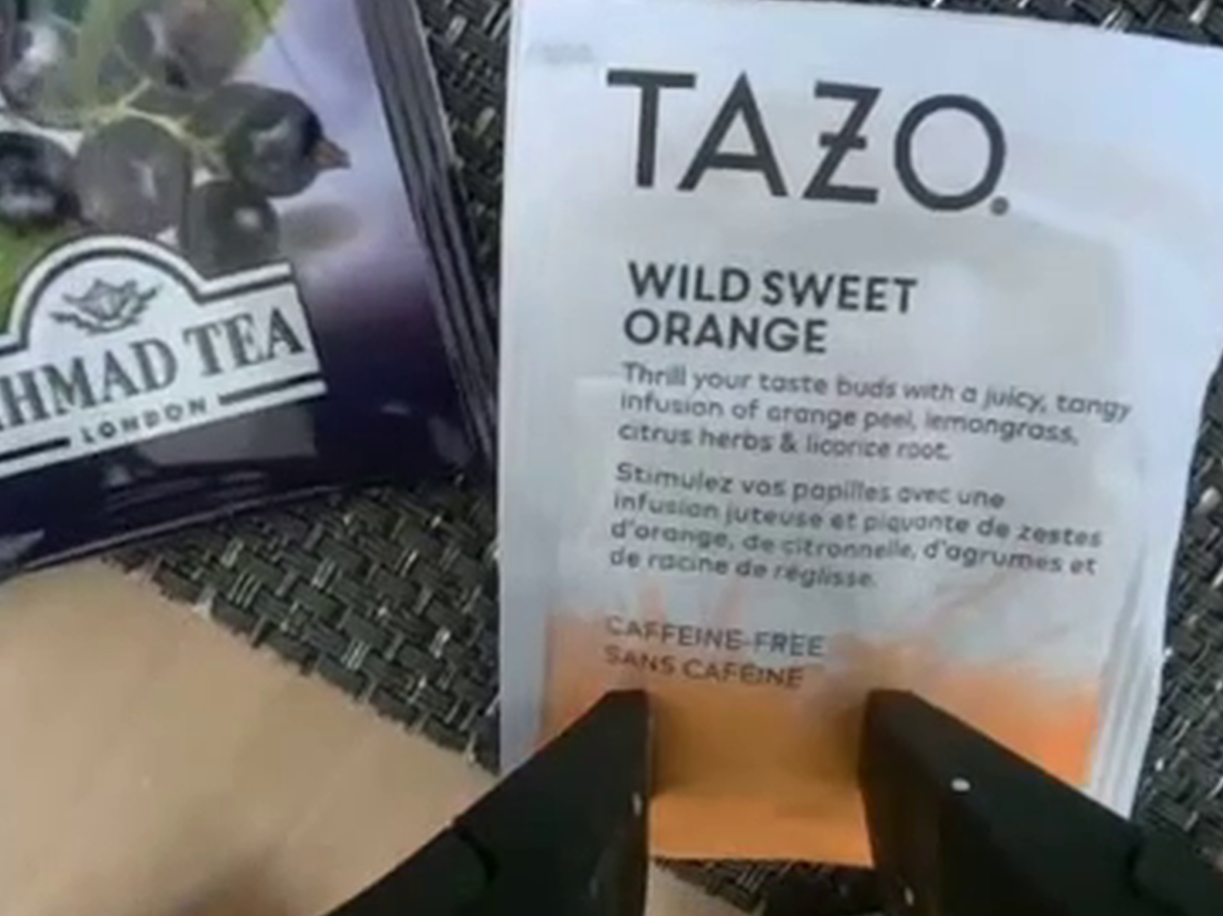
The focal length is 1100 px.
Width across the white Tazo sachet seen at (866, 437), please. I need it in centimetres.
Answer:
6.9
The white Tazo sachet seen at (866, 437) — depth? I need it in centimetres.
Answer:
10.7
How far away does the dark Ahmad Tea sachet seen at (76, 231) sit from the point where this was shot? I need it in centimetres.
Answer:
9.9
